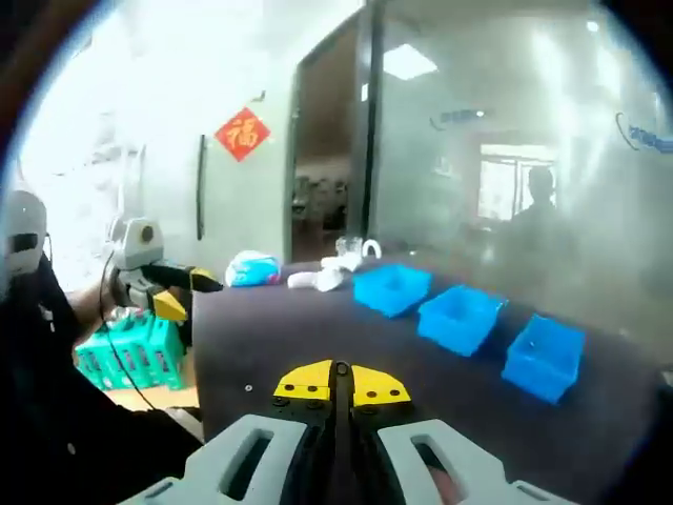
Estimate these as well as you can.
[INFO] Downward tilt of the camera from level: 14°
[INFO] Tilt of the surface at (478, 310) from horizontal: 79°
